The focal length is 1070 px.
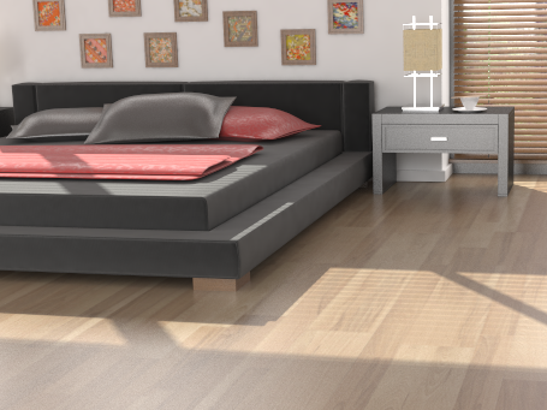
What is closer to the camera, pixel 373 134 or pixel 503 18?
pixel 373 134

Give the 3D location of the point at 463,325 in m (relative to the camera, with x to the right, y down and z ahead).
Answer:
(0.59, 0.37, 3.25)

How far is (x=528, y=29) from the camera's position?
5957mm

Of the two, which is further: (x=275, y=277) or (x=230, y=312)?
(x=275, y=277)

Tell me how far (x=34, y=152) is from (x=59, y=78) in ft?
4.95

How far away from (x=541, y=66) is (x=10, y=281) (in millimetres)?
3343

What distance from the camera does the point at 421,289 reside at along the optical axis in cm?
369

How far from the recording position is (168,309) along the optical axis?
356cm

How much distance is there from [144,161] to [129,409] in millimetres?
1926

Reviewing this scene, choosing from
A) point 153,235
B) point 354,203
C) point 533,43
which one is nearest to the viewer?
point 153,235

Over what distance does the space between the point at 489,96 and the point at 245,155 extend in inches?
74.8

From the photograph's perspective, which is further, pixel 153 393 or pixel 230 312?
pixel 230 312

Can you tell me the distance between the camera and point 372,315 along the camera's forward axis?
11.1ft

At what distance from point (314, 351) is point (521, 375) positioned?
605mm

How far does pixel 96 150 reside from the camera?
16.5ft

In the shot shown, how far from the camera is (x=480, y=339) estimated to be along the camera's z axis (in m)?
3.10

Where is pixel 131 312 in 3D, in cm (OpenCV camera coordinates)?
(-47, 35, 355)

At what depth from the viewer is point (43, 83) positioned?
6.35 m

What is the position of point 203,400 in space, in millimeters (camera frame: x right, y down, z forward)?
(-176, 497, 2709)

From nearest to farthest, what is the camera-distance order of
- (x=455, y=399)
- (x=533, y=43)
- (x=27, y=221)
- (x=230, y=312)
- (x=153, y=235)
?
(x=455, y=399) < (x=230, y=312) < (x=153, y=235) < (x=27, y=221) < (x=533, y=43)

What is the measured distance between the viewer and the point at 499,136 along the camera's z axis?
5341 millimetres

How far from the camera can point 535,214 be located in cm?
491

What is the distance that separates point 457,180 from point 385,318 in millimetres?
2690
